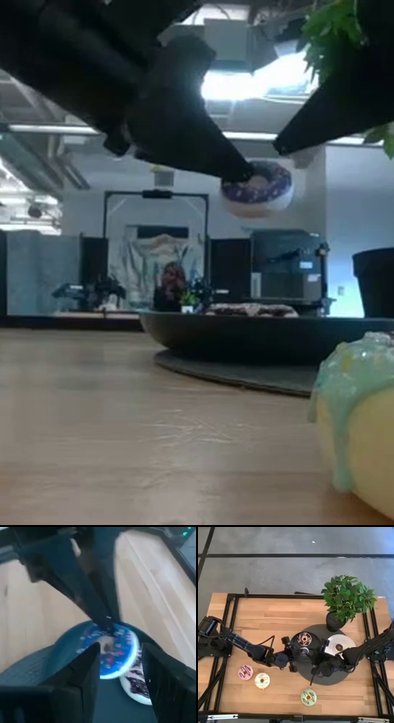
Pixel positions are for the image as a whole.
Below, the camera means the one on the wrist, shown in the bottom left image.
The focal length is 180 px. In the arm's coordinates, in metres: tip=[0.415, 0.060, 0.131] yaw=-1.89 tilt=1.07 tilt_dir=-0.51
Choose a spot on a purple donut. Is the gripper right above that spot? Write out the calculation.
Purple donut: at (108, 649)
Spot straight below the gripper: (111, 667)
Error right in the picture ≈ -0.002 m
Error up in the picture ≈ 0.013 m
Picture right, in the arm's axes = (cos(yaw), sin(yaw)) = (cos(-1.89), sin(-1.89)) = (-0.314, -0.949)
Picture up, in the arm's axes = (-sin(yaw), cos(yaw)) = (0.949, -0.314)
Move = error right × picture right + error up × picture up = -0.002 × (-0.314, -0.949) + 0.013 × (0.949, -0.314) = (0.013, -0.002) m
Target = tip + move = (0.415, 0.060) + (0.013, -0.002) = (0.428, 0.058) m
Length of the move = √(0.013² + (-0.002)²) = 0.013 m
Lined up (within 0.02 m)? 0.013 < 0.02, so yes
